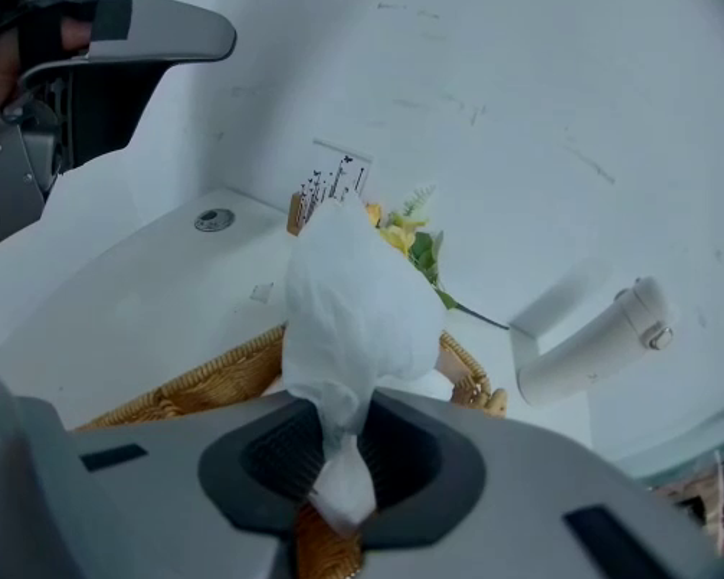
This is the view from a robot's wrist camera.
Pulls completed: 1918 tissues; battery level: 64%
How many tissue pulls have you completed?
1918 tissues
Tell me the distance between the woven wicker box @ (179, 385) and point (494, 202). (Unit: inches)
12.5 inches
I want to know how far point (161, 236) is from the camera. (Unit: inches)
9.4 inches
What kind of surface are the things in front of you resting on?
They are on a smooth white surface next to a white wall.
what depth is point (494, 202) at
(Unit: inches)
8.7 inches
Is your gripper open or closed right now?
Closed on something white
I'd like the distance from the camera to the woven wicker box @ (179, 385). (Unit: inches)
3.3 inches
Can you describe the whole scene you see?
My gripper is holding a thin white tissue-like sheet above a woven wicker basket. Behind it are yellow flowers with green leaves and a small card with a dark plant pattern, and a white cylindrical bottle stands to the right. Everything is against a white wall with a few scuff marks.
